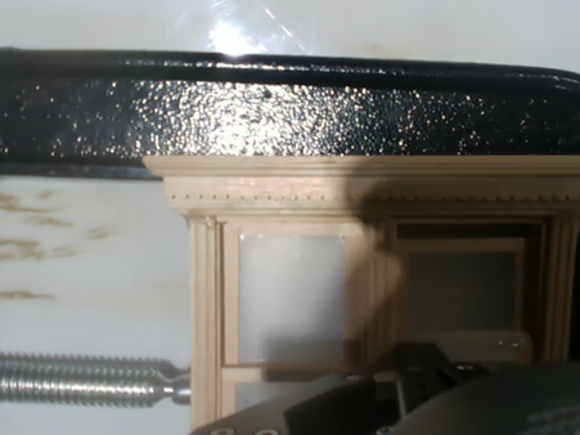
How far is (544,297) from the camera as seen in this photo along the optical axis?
20.5 centimetres

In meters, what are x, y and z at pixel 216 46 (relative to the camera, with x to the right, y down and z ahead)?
(-0.027, -0.064, 0.222)

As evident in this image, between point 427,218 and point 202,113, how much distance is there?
90mm

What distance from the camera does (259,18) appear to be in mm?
220

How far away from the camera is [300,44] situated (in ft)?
0.72

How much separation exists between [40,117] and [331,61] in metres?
0.11

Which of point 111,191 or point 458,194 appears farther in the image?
point 111,191

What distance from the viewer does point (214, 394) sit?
0.705 ft

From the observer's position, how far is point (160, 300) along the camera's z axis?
9.27 inches

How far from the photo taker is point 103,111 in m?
0.22

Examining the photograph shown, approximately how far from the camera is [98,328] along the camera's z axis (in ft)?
0.78

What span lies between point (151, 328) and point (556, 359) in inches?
6.11

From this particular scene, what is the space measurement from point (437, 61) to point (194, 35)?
9.1 cm

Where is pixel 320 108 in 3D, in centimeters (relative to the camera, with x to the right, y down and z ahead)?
(1.1, -4.0, 21.5)

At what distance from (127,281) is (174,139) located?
0.06 m

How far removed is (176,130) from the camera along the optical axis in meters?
0.22

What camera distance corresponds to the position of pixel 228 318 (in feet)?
0.72

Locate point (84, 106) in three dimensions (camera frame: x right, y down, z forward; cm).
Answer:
(-7.5, -4.0, 21.7)

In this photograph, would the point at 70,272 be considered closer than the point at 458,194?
No

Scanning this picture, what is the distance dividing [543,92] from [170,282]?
0.16 m

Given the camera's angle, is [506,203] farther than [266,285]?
No
